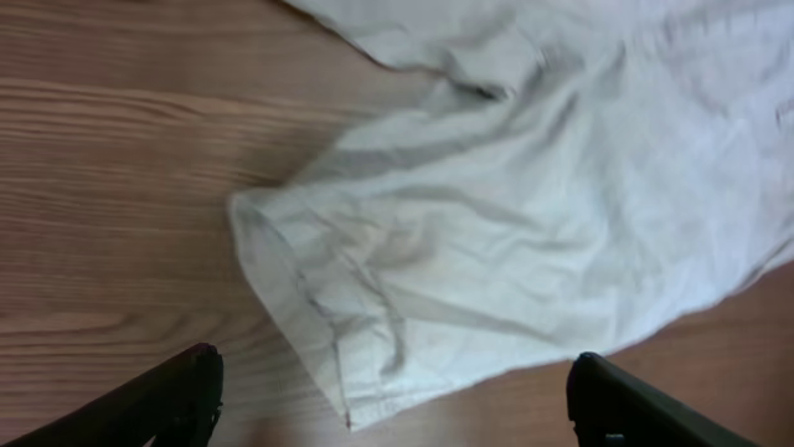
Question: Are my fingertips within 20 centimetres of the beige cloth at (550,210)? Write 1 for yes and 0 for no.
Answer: 0

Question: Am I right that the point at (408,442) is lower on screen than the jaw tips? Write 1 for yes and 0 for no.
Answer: 1

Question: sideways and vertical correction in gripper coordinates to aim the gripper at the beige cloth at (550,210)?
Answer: right by 12.8 centimetres and down by 6.6 centimetres

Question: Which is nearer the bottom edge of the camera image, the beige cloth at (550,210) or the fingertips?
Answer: the fingertips

